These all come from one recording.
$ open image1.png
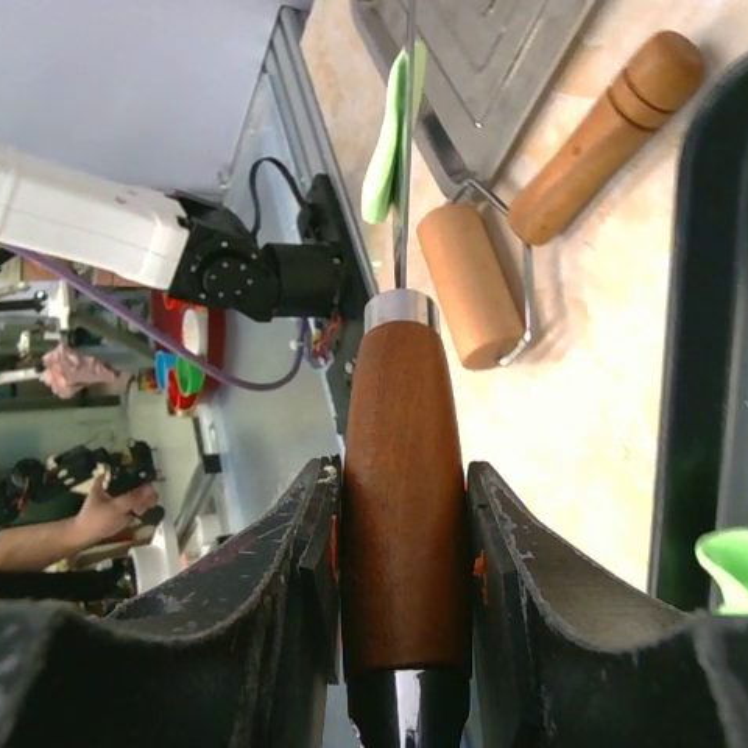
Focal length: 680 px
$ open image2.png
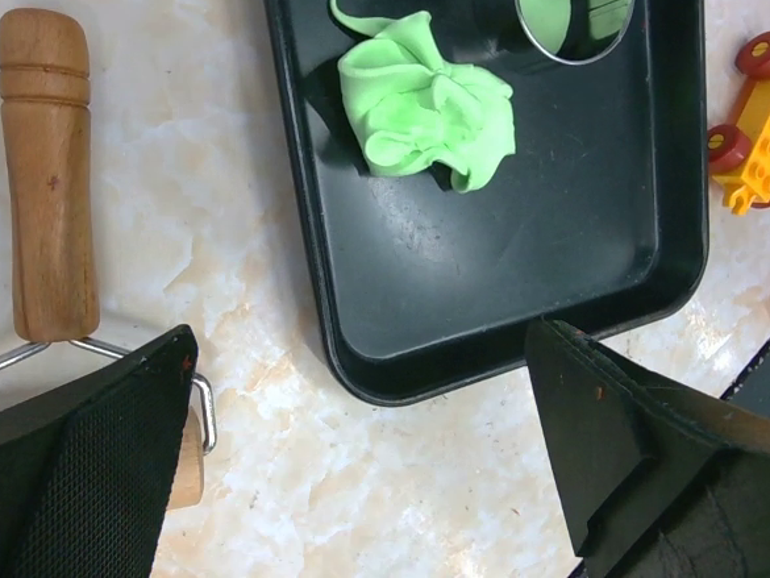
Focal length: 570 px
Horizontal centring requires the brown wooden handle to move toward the right.
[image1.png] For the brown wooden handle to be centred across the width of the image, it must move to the left.
